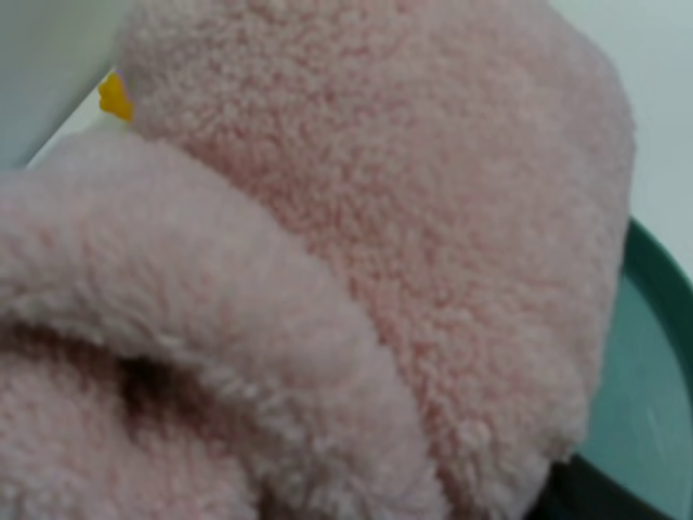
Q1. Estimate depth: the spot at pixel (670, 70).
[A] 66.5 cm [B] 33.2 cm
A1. B

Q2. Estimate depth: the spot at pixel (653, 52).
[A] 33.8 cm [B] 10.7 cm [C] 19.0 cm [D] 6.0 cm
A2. A

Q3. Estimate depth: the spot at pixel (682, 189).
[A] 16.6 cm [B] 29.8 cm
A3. B

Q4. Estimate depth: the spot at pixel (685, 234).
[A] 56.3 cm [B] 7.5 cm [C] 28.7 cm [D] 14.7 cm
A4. C

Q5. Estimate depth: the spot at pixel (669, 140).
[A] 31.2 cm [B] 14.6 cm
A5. A

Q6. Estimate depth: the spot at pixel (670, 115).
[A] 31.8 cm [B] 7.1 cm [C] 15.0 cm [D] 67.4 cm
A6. A

